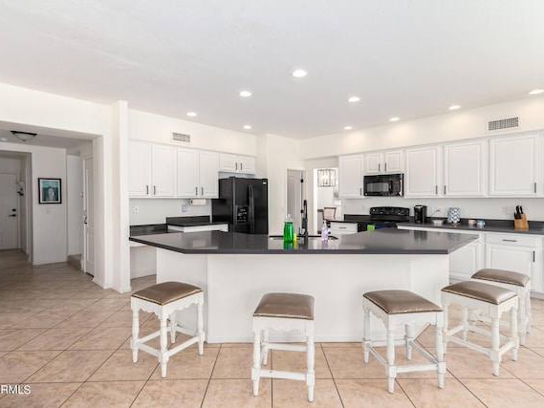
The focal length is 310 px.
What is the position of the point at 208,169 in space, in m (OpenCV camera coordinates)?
(-1.14, -0.62, 5.53)

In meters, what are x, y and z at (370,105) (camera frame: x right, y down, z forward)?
(1.38, -1.38, 4.34)

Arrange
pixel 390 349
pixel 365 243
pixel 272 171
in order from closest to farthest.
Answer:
pixel 390 349 < pixel 365 243 < pixel 272 171

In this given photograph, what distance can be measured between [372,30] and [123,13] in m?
1.84

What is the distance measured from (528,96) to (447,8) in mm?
2827

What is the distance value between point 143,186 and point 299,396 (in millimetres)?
3688

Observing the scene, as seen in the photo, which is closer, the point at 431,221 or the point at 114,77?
the point at 114,77

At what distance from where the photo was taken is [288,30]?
2.38 meters

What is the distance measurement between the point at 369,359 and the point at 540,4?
283cm

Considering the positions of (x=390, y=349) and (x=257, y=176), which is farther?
(x=257, y=176)

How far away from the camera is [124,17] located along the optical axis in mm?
2204

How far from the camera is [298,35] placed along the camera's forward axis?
2.46 metres

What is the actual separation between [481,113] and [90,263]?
6609 millimetres

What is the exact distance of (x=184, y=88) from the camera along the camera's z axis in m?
3.64

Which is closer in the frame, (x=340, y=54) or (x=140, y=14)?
(x=140, y=14)

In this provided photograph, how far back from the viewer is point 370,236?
311 centimetres

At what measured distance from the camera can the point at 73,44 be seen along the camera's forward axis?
2576mm

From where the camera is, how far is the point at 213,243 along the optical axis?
2670mm

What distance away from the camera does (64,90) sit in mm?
3638

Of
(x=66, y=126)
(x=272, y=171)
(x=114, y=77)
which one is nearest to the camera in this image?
(x=114, y=77)

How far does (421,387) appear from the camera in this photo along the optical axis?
2106 mm

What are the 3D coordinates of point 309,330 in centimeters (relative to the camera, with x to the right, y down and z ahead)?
(24, 80, 196)

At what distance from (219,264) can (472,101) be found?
3.99 metres
